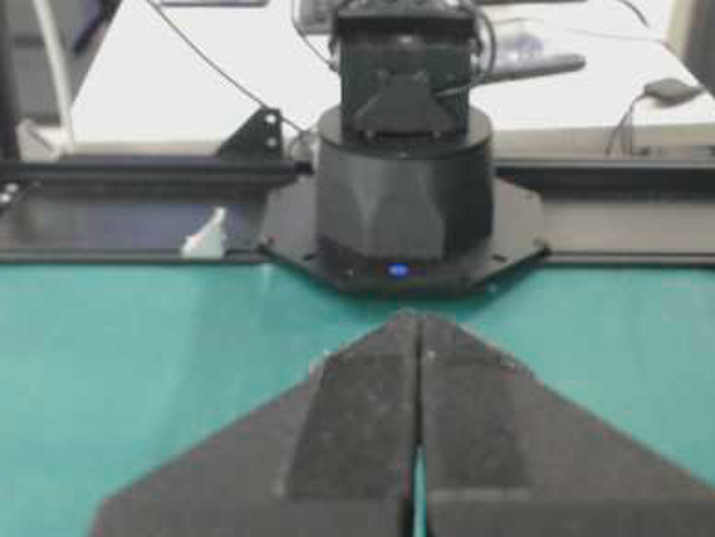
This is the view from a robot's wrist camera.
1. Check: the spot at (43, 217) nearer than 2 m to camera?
yes
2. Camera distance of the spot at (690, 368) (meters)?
0.711 m
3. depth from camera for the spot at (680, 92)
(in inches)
46.3 in
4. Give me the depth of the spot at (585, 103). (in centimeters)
116.0 cm
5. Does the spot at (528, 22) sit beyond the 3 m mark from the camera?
no
